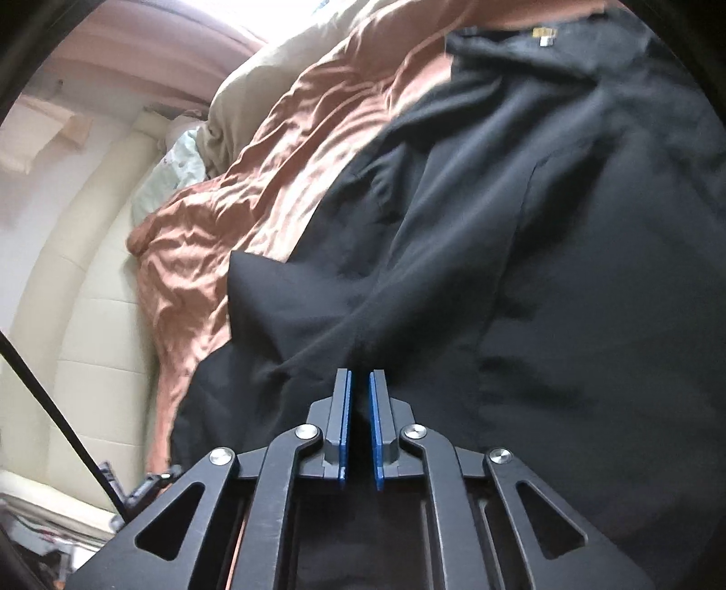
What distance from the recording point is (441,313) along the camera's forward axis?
128 mm

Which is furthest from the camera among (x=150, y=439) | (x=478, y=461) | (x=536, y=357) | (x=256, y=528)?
(x=150, y=439)

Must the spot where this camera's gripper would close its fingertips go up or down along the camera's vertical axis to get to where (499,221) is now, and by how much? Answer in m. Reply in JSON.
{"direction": "up", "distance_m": 0.077}

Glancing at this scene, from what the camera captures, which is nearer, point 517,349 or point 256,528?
point 256,528

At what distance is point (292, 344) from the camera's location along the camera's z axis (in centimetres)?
17.1

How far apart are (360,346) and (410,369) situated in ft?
0.089

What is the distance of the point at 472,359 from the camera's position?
0.121 meters

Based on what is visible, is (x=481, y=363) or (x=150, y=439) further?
(x=150, y=439)

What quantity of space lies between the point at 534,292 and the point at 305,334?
129mm

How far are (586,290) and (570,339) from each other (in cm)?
2.2

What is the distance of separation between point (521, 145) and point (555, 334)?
0.338 feet

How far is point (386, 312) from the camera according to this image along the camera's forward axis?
13.6 cm

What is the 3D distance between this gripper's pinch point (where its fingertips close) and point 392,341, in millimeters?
27

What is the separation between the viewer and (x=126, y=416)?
639 mm

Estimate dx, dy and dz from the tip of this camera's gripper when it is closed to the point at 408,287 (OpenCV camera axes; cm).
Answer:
(2.3, -4.7, 0.4)

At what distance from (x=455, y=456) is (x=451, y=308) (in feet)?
0.244

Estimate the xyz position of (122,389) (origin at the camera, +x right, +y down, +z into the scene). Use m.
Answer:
(-0.772, 0.264, 0.654)

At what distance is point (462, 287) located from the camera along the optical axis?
0.124 metres

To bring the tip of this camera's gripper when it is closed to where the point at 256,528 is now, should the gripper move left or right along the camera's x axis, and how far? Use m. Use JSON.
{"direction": "left", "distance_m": 0.022}

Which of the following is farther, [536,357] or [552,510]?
[536,357]

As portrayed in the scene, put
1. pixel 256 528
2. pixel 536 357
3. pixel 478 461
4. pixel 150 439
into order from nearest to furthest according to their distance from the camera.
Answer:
pixel 256 528 → pixel 478 461 → pixel 536 357 → pixel 150 439

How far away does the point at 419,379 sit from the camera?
13.1cm

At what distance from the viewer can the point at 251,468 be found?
0.067m

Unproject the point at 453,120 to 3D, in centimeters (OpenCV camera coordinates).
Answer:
(6.9, -13.5, 16.0)

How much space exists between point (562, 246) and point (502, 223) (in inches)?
1.23

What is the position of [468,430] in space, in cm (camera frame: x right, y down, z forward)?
(4.9, 5.4, 10.9)

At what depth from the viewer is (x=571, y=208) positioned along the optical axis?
0.097 meters
